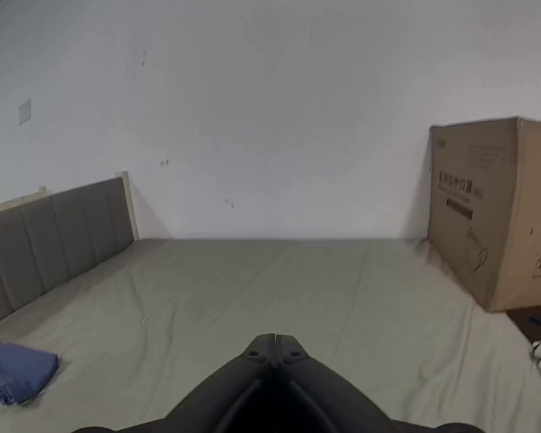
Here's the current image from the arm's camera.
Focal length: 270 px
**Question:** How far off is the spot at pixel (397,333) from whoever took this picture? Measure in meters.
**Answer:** 0.526 m

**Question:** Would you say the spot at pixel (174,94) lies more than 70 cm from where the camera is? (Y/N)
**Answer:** Y

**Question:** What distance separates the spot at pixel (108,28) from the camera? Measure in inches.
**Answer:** 45.0 in

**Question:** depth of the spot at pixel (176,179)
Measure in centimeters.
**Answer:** 128.9 cm

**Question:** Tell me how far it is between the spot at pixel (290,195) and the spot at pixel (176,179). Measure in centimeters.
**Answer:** 58.1 cm

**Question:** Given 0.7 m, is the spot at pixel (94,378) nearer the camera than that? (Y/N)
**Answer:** Y

